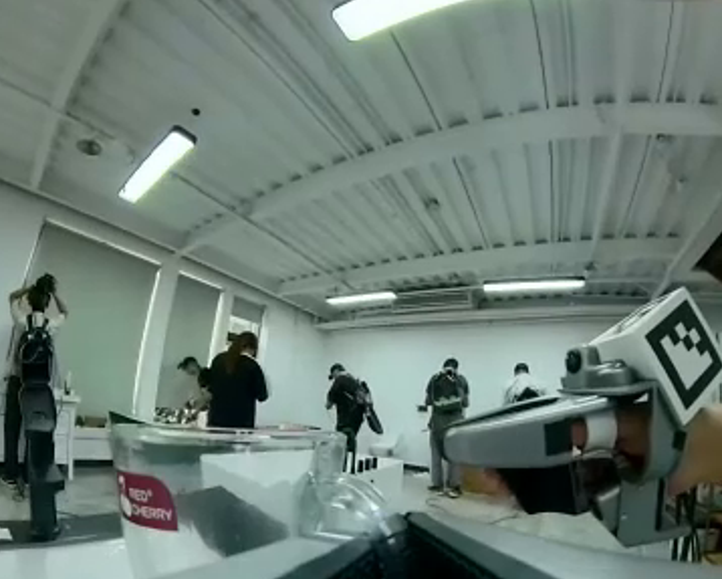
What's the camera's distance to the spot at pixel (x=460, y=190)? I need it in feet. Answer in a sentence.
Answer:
The spot at pixel (x=460, y=190) sits about 8.7 ft away.
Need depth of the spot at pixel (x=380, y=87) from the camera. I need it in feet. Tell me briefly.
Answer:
6.2 ft or so.
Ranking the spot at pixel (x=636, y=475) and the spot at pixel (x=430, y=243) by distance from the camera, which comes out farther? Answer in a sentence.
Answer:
It's the spot at pixel (x=430, y=243).
